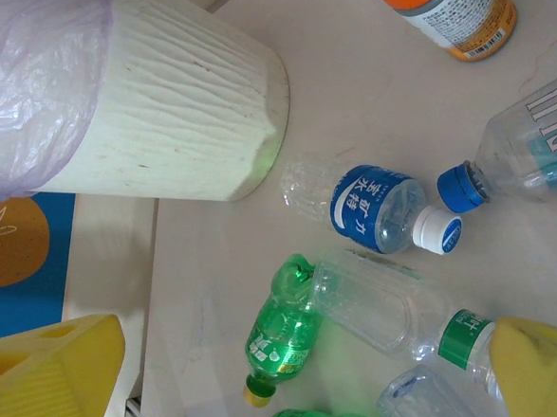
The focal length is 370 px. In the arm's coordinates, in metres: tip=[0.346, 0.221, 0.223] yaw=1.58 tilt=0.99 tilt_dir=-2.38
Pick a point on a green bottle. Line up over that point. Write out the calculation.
Green bottle: pixel (284, 338)
Going straight down, the gripper lands at: (544, 297)
Gap right in the picture ≈ -0.195 m
Gap up in the picture ≈ -0.043 m
Picture right, in the arm's axes = (cos(yaw), sin(yaw)) = (cos(1.58), sin(1.58)) = (-0.009, 1.000)
Picture up, in the arm's axes = (-sin(yaw), cos(yaw)) = (-1.000, -0.009)
Move = gap right × picture right + gap up × picture up = -0.195 × (-0.009, 1.000) + (-0.043) × (-1.000, -0.009) = (0.045, -0.195) m
Target = tip + move = (0.346, 0.221) + (0.045, -0.195) = (0.391, 0.026) m
Distance to move = √(0.045² + (-0.195)²) = 0.200 m
Lined up before moving (within 0.02 m)? 0.200 ≥ 0.02, so no
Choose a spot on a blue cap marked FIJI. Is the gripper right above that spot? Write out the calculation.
Blue cap marked FIJI: pixel (460, 190)
Going straight down, the gripper lands at: (544, 297)
Gap right in the picture ≈ -0.029 m
Gap up in the picture ≈ 0.068 m
Picture right, in the arm's axes = (cos(yaw), sin(yaw)) = (cos(1.58), sin(1.58)) = (-0.009, 1.000)
Picture up, in the arm's axes = (-sin(yaw), cos(yaw)) = (-1.000, -0.009)
Move = gap right × picture right + gap up × picture up = -0.029 × (-0.009, 1.000) + 0.068 × (-1.000, -0.009) = (-0.068, -0.030) m
Target = tip + move = (0.346, 0.221) + (-0.068, -0.030) = (0.278, 0.191) m
Distance to move = √((-0.068)² + (-0.030)²) = 0.074 m
Lined up (within 0.02 m)? 0.074 ≥ 0.02, so no
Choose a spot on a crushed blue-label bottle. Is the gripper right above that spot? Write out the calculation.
Crushed blue-label bottle: pixel (375, 207)
Going straight down, the gripper lands at: (544, 297)
Gap right in the picture ≈ -0.082 m
Gap up in the picture ≈ 0.061 m
Picture right, in the arm's axes = (cos(yaw), sin(yaw)) = (cos(1.58), sin(1.58)) = (-0.009, 1.000)
Picture up, in the arm's axes = (-sin(yaw), cos(yaw)) = (-1.000, -0.009)
Move = gap right × picture right + gap up × picture up = -0.082 × (-0.009, 1.000) + 0.061 × (-1.000, -0.009) = (-0.060, -0.083) m
Target = tip + move = (0.346, 0.221) + (-0.060, -0.083) = (0.286, 0.138) m
Distance to move = √((-0.060)² + (-0.083)²) = 0.102 m
Lined up (within 0.02 m)? 0.102 ≥ 0.02, so no
